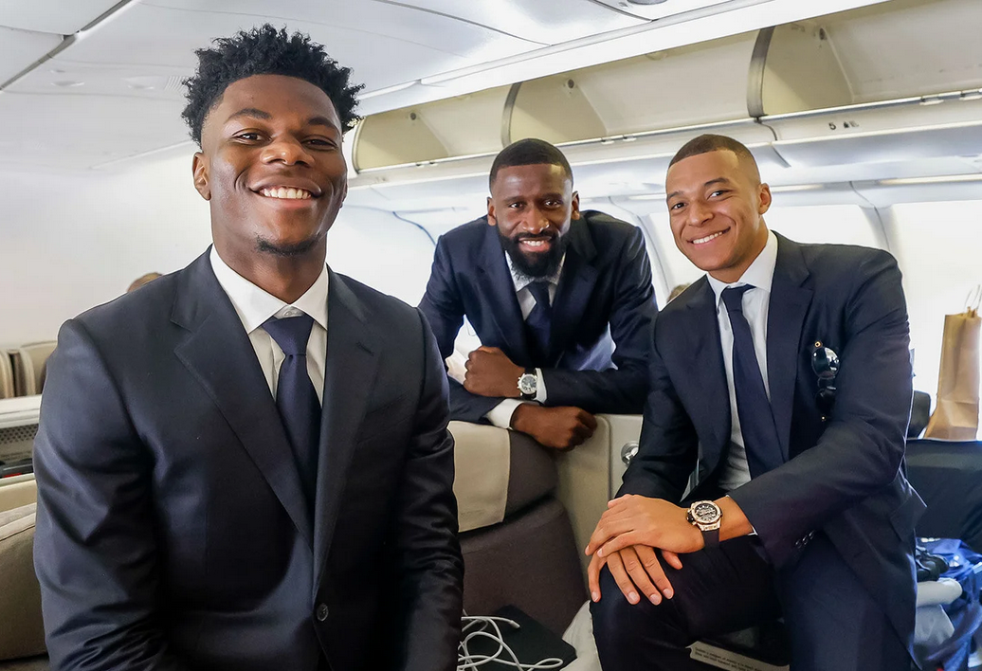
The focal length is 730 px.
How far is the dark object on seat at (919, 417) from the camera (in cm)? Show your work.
Opposite edges: (923, 391), (917, 438)
True size ≈ 19.1 cm
Size in pixels = sqrt((923 - 917)^2 + (438 - 391)^2) = 47 px
Distance = focal length * true size / size in pixels = 730 * 19.1 / 47 = 296.7 cm
